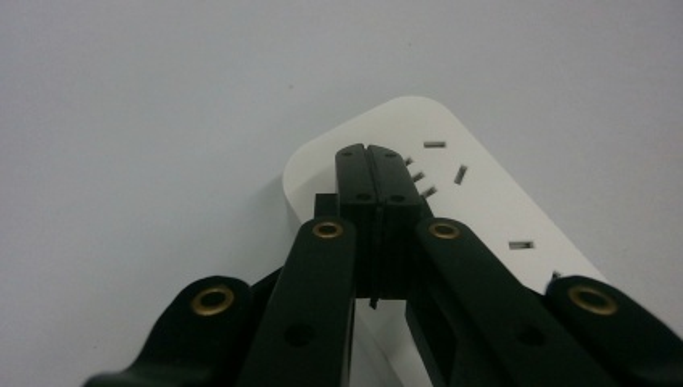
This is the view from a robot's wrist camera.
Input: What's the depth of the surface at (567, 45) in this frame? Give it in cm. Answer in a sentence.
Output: The surface at (567, 45) has a depth from the camera of 18.6cm.
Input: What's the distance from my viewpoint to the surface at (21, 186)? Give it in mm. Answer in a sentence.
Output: Along the camera's viewing axis, the surface at (21, 186) is 145mm out.
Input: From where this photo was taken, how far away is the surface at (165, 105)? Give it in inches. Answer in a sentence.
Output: The depth of the surface at (165, 105) is 6.5in.
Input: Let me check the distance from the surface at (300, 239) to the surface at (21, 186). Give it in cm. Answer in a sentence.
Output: From the surface at (300, 239) to the surface at (21, 186) it is 14.6cm.
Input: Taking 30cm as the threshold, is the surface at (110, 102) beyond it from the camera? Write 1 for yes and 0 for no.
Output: 0
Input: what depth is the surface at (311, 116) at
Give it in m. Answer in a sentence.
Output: From where the picture was taken, the surface at (311, 116) is about 0.163m away.
